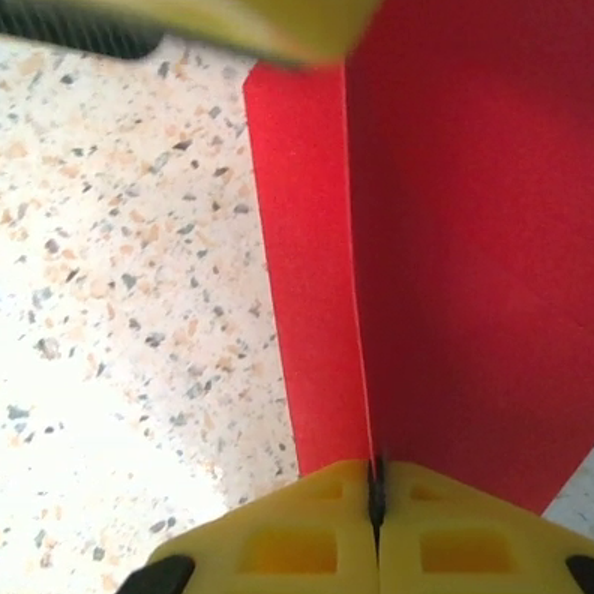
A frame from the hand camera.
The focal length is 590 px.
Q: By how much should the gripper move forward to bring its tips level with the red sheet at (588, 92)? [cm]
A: Around 4.9 centimeters.
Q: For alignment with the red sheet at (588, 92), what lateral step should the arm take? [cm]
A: Right: 4.1 centimeters.
